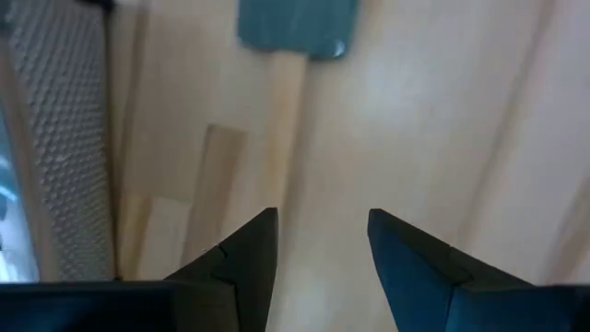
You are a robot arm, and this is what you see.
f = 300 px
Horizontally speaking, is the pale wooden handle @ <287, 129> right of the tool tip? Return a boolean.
false
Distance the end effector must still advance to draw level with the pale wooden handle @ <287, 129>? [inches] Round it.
3
